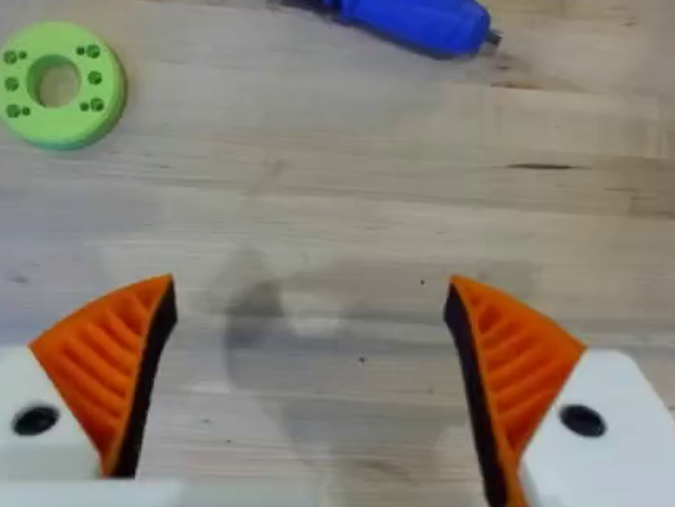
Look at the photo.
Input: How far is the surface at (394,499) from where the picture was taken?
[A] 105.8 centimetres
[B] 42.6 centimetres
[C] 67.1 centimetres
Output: [B]
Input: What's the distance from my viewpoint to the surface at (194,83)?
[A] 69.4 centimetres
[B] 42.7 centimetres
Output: [B]
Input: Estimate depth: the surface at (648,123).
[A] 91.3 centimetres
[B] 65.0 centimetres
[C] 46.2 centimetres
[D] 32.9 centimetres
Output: [C]
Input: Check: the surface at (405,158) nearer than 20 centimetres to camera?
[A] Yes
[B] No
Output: [B]
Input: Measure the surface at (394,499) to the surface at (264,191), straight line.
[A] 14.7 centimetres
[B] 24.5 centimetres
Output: [B]
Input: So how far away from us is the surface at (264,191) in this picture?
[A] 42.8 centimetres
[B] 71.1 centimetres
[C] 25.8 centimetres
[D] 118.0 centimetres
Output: [A]
